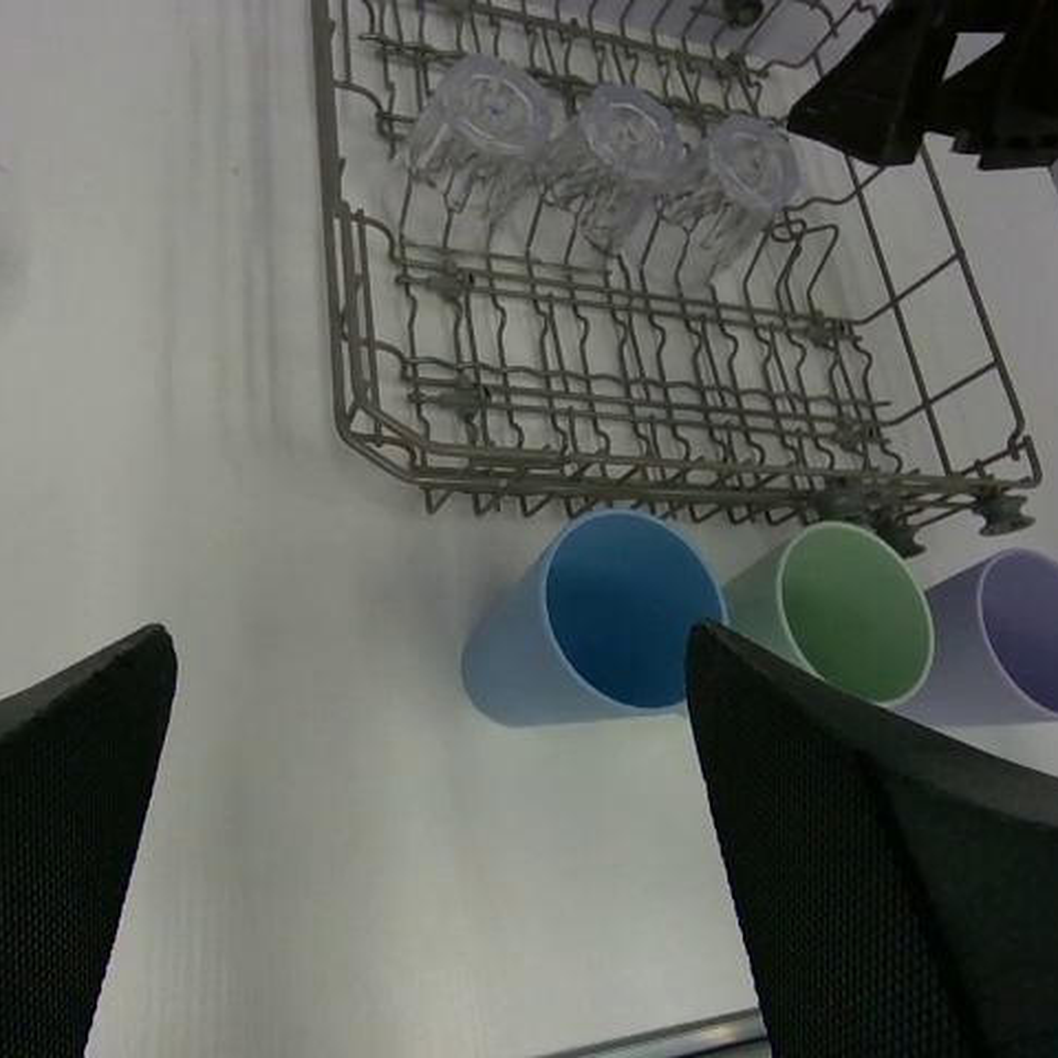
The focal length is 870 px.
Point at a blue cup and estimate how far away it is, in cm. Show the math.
Position in the image: (631, 611)
Edge pixels: (525, 725), (690, 542)
Size in the image = sqrt((690 - 525)**2 + (725 - 542)**2) = 246 px
Real size ~ 11.6 cm
Depth = focal length * real size / size in the image = 870 * 11.6 / 246 = 41.0 cm
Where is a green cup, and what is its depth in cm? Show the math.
Position in the image: (827, 600)
Edge pixels: (760, 558), (933, 655)
Size in the image = sqrt((933 - 760)**2 + (655 - 558)**2) = 198 px
Real size ~ 9.1 cm
Depth = focal length * real size / size in the image = 870 * 9.1 / 198 = 40.0 cm
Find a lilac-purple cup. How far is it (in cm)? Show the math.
Position in the image: (1023, 638)
Edge pixels: (1006, 552), (1006, 721)
Size in the image = 721 - 552 = 169 px
Real size ~ 8.6 cm
Depth = focal length * real size / size in the image = 870 * 8.6 / 169 = 44.3 cm
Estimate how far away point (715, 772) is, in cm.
13.3
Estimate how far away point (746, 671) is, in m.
0.12
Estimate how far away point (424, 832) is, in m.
0.42
